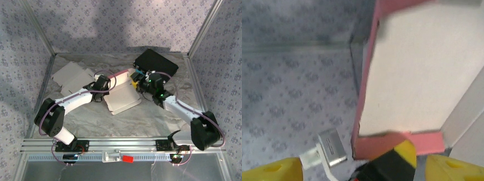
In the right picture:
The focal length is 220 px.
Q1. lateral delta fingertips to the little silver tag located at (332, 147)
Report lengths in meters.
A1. 0.036 m left, approximately.

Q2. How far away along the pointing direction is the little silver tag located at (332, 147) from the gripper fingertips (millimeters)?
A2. Around 133 mm forward.

